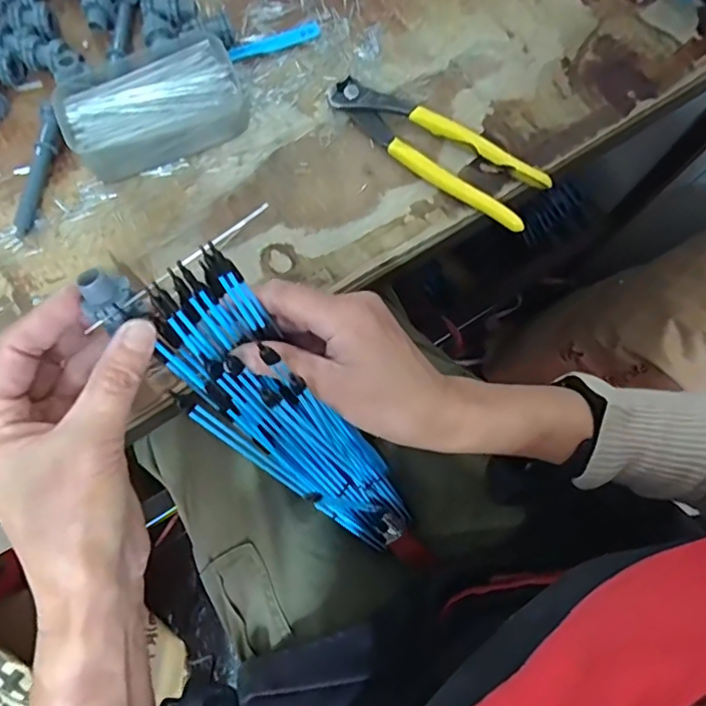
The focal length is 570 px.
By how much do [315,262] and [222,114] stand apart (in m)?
0.119

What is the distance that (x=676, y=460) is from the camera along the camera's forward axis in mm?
360

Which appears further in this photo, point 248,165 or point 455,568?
point 455,568

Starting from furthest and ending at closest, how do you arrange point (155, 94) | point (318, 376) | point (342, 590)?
point (342, 590) > point (155, 94) > point (318, 376)

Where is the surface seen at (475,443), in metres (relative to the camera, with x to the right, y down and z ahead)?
(0.070, 0.051, 0.322)

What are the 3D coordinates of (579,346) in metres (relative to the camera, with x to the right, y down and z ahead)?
(0.320, -0.009, 0.803)

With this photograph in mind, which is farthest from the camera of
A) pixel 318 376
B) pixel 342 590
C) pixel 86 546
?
pixel 342 590

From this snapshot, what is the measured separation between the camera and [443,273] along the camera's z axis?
123.4cm

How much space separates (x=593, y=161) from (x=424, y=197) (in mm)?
782

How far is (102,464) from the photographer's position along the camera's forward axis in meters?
0.240

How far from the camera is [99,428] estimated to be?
9.52 inches

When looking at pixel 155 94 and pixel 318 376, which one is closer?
pixel 318 376

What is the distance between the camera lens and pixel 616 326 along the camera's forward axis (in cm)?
75.9

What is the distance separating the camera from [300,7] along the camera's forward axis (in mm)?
443

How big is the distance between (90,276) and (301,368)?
110 mm

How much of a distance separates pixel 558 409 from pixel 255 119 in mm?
292

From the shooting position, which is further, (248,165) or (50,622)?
(248,165)

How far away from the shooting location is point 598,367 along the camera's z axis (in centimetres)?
79.2

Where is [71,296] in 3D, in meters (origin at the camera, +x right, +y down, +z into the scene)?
(-0.127, -0.026, 0.256)

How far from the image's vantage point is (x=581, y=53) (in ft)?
1.442

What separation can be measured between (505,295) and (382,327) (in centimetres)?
102.3

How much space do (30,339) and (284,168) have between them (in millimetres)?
222

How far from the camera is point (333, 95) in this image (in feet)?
1.344
